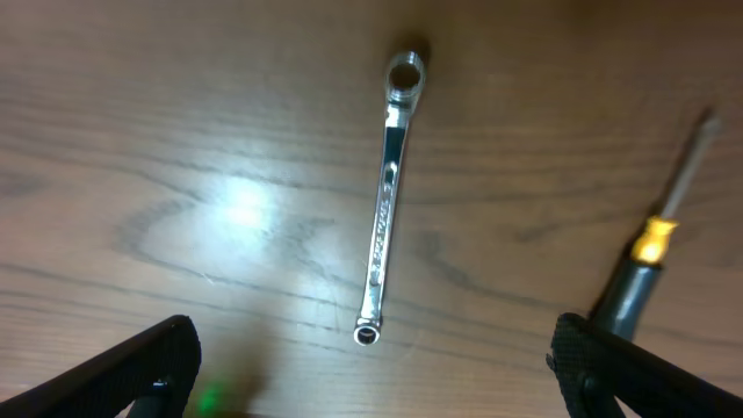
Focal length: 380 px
Q1. If the camera were rotated 180 degrees about its viewing axis, would the thin metal shaft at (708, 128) appear to the left of the gripper?
(A) yes (B) no
A1. A

Q2. After the wrist spins the camera 360 degrees about its viewing axis, where does the thin metal shaft appear, left or right?
(A) left (B) right
A2. B

